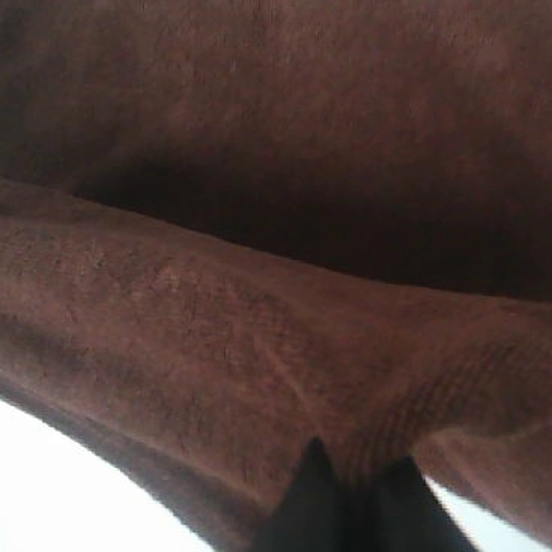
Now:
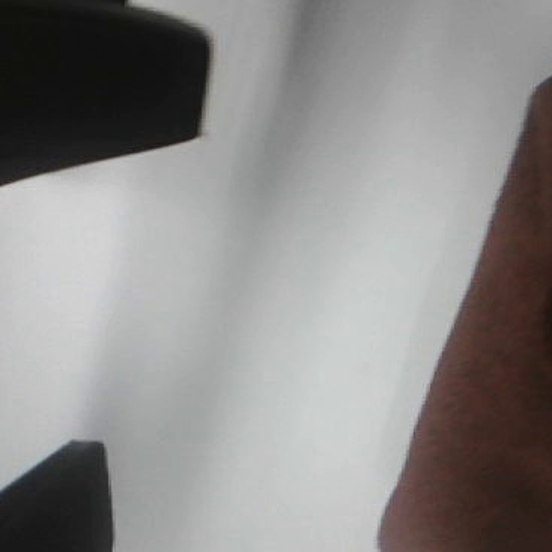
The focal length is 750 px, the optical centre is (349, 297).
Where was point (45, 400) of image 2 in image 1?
out of view
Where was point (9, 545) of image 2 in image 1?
on the gripper
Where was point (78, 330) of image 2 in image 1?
out of view
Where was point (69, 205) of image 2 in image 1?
out of view
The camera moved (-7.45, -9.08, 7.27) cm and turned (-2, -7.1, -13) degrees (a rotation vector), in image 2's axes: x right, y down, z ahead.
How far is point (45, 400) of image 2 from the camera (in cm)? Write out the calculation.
In image 1: out of view, so can't triangulate
Depth ≈ 41.1 cm
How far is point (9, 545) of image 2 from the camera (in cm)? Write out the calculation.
In image 1: it moves with the camera, so can't triangulate
Depth ≈ 8.7 cm
